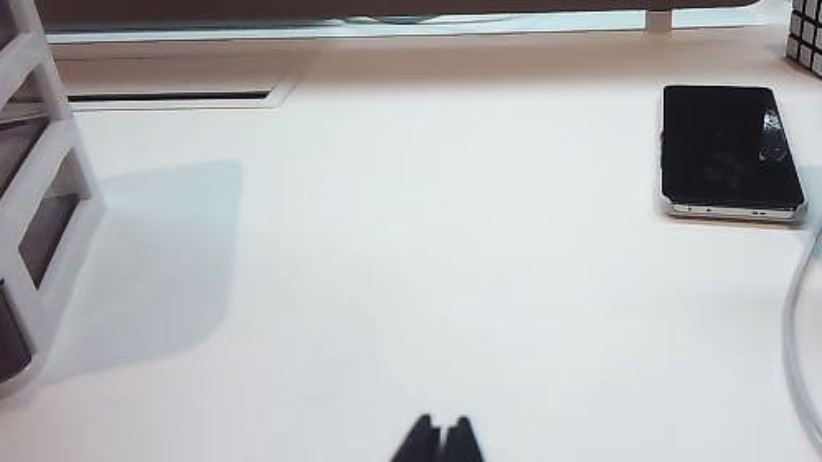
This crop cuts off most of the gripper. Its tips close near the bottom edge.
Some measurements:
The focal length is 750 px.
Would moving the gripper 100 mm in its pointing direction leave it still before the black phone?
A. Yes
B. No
A

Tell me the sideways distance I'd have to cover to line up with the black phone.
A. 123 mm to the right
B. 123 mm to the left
A

